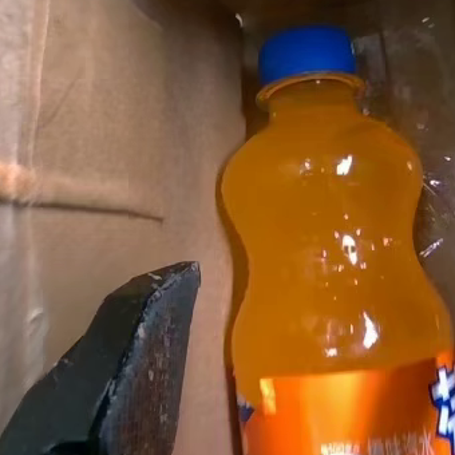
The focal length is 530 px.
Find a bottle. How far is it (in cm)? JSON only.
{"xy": [339, 349], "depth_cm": 12.5}
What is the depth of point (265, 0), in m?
0.17
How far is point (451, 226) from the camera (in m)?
0.16
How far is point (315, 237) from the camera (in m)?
0.14
